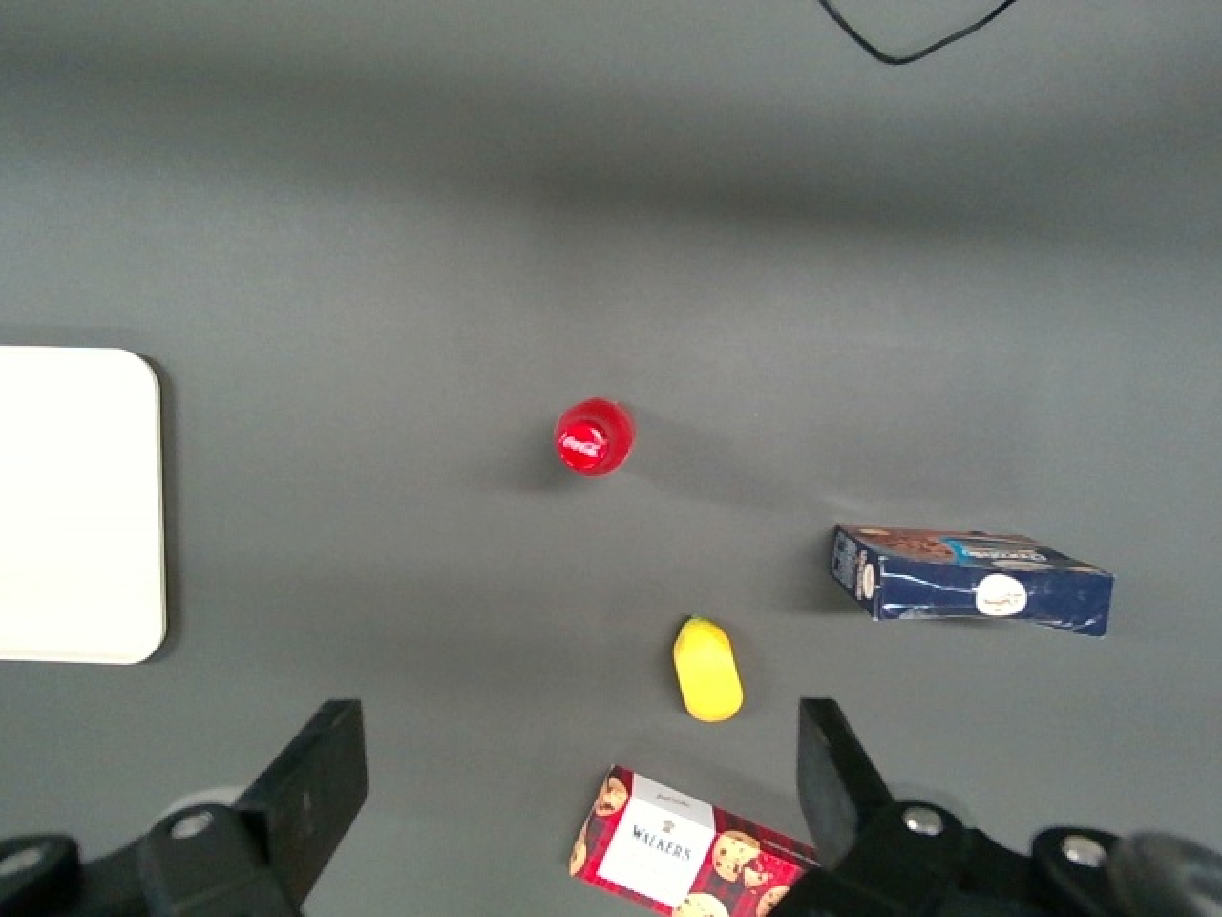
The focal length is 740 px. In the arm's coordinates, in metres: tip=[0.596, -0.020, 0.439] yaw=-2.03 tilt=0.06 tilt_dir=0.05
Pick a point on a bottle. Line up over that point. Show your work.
Bottle: at (596, 430)
Going straight down, the gripper lands at: (628, 485)
Gap right in the image ≈ -0.016 m
Gap up in the image ≈ 0.049 m
Image right, in the arm's axes = (cos(yaw), sin(yaw)) = (cos(-2.03), sin(-2.03)) = (-0.443, -0.896)
Image up, in the arm's axes = (-sin(yaw), cos(yaw)) = (0.896, -0.443)
Move = gap right × image right + gap up × image up = -0.016 × (-0.443, -0.896) + 0.049 × (0.896, -0.443) = (0.051, -0.007) m
New position = tip + move = (0.596, -0.020) + (0.051, -0.007) = (0.647, -0.027) m
Distance to move = √(0.051² + (-0.007)²) = 0.051 m
Already lined up (within 0.02 m)? 0.051 ≥ 0.02, so no
